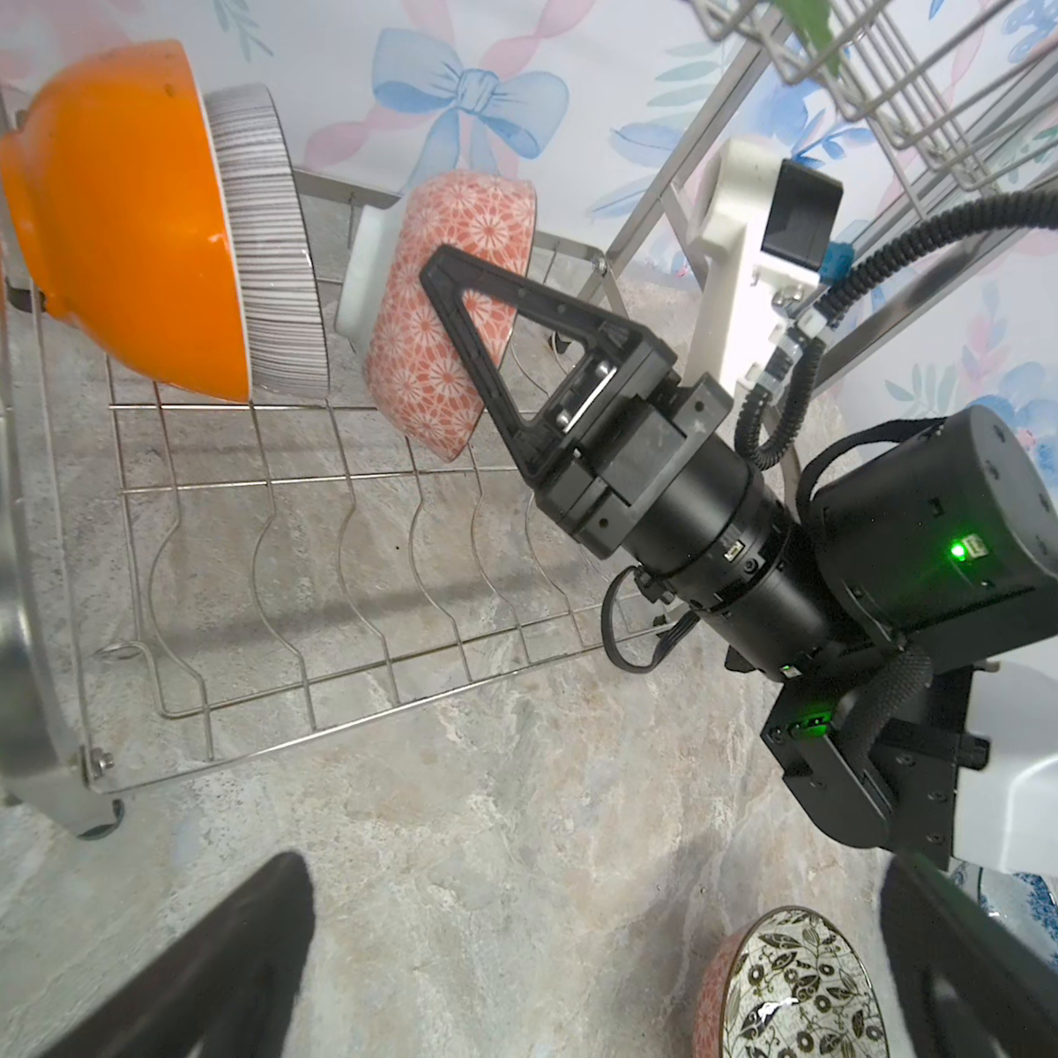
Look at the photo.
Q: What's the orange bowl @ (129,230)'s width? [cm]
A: Approximately 6.8 cm.
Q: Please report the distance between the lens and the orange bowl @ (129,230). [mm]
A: I'd estimate 187 mm.
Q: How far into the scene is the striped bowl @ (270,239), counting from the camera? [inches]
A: I'd say 8.2 in.
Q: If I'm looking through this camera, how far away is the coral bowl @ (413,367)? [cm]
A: Maybe 22.2 cm.
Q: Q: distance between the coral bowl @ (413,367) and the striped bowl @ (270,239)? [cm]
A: Roughly 6.1 cm.
